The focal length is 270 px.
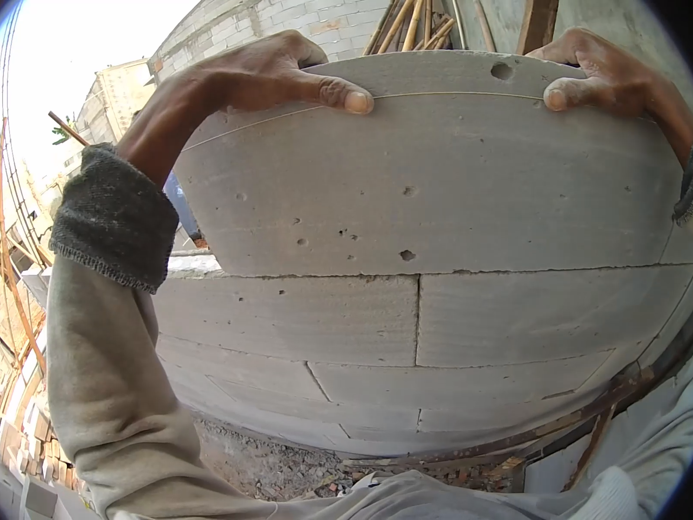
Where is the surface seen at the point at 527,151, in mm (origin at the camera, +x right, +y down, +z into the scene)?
(142, -85, 160)

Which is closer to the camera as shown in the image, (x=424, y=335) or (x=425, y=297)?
(x=425, y=297)

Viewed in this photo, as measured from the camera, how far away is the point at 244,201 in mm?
238

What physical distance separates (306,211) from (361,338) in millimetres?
203

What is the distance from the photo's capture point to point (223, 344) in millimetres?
470

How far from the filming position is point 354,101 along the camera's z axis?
0.499ft

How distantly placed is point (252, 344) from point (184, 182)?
0.308 metres

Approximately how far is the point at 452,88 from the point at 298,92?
0.106 meters

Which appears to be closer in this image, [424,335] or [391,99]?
[391,99]

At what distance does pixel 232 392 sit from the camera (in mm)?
715

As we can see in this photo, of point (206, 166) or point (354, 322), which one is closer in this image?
point (206, 166)

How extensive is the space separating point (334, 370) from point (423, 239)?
308 millimetres

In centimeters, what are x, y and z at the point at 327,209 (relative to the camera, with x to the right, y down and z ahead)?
(-1.6, -4.4, 23.0)

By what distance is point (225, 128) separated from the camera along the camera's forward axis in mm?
192

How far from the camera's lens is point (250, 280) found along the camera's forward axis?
12.61 inches

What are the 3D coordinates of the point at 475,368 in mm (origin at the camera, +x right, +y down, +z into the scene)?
(208, 170, 364)

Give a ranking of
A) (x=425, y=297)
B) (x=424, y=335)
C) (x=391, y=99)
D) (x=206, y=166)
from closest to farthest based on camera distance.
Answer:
(x=391, y=99), (x=206, y=166), (x=425, y=297), (x=424, y=335)

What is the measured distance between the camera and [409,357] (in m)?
0.372

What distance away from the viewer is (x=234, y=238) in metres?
0.271

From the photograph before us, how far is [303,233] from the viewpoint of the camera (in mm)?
251

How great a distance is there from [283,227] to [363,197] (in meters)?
0.085

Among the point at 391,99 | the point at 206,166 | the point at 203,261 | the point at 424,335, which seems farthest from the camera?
the point at 203,261

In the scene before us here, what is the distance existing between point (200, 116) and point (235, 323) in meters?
0.332
